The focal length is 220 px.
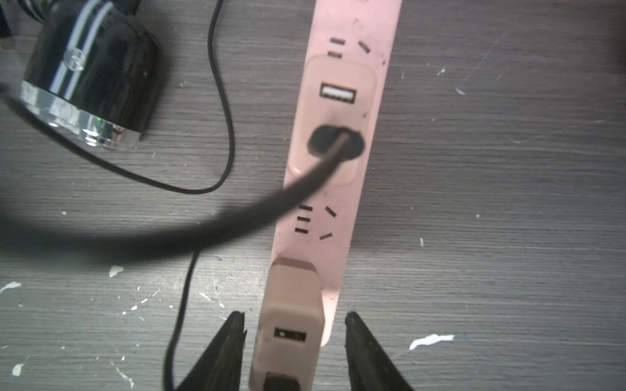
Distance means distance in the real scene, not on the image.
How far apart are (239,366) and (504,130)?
20.1 centimetres

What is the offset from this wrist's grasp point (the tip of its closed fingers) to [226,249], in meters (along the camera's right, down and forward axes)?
(-0.054, -0.016, 0.059)

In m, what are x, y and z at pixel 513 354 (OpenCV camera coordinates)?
(0.159, 0.110, 0.164)

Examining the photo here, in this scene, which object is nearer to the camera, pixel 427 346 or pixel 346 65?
pixel 346 65

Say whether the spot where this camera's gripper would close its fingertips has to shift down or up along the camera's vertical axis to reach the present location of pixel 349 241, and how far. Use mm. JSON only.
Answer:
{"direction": "up", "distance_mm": 28}

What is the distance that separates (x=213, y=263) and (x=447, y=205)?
16.8cm

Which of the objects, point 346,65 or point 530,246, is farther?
point 530,246

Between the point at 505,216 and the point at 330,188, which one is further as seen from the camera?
the point at 505,216

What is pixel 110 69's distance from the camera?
4.46 inches

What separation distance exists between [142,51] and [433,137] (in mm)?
181

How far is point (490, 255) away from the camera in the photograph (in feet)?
0.511

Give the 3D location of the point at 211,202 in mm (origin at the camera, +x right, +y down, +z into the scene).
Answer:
(-62, 4, 151)

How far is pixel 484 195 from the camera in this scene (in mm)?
151

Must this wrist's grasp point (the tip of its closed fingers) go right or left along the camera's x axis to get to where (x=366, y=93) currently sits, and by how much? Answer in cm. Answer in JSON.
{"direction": "right", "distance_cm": 3.3}

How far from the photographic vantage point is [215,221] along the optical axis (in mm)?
152

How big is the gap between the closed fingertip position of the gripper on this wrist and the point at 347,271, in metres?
0.069

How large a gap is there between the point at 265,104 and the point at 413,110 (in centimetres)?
9.8

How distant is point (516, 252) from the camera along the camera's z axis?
155mm

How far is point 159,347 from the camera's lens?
162 mm

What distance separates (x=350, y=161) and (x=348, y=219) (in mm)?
29

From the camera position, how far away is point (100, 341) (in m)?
0.161

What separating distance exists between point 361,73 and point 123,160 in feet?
0.520

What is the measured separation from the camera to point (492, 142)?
0.483ft

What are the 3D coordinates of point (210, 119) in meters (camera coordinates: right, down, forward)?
(-0.061, -0.048, 0.145)

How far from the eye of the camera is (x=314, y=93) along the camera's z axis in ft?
0.376
